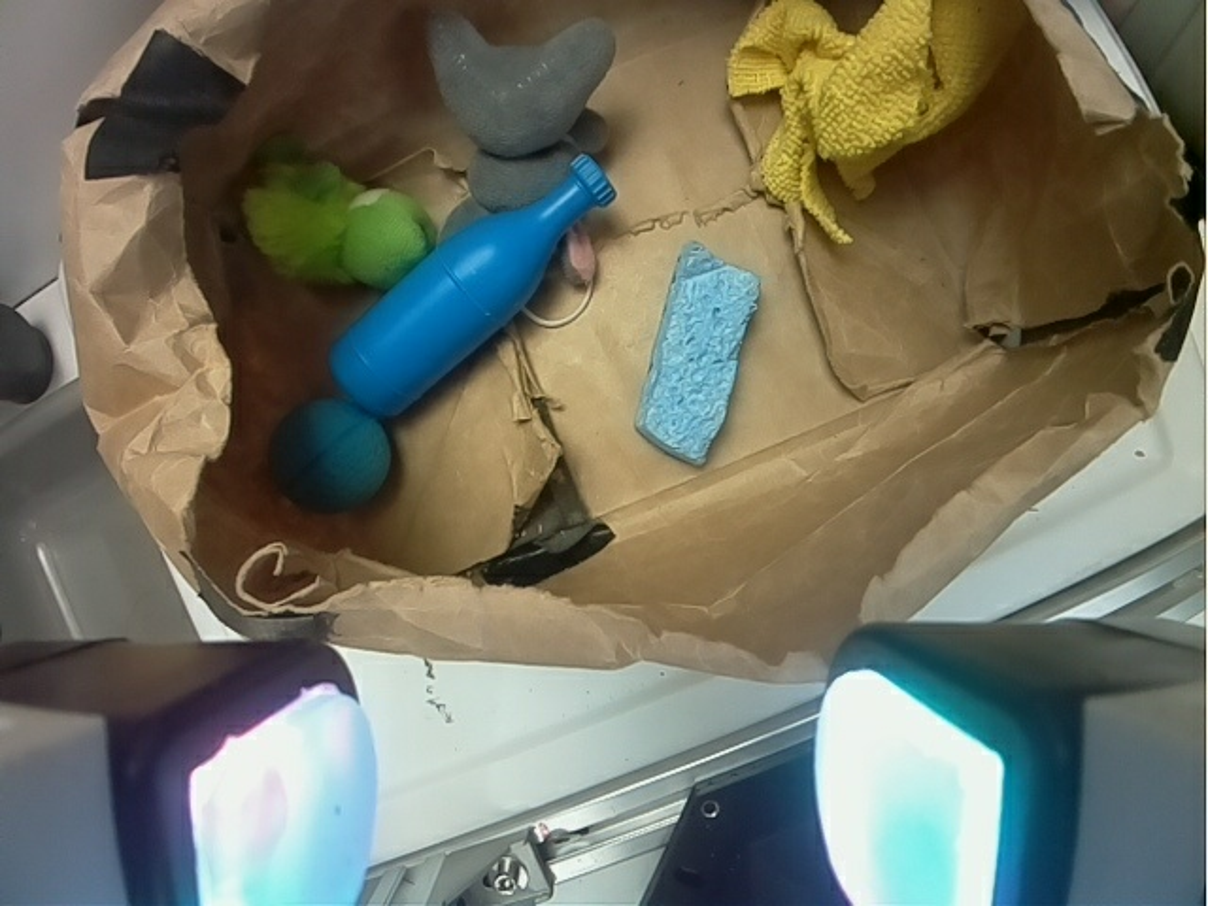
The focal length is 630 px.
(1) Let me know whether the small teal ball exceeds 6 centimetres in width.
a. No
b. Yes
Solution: a
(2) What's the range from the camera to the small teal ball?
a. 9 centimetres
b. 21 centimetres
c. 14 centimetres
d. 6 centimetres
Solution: b
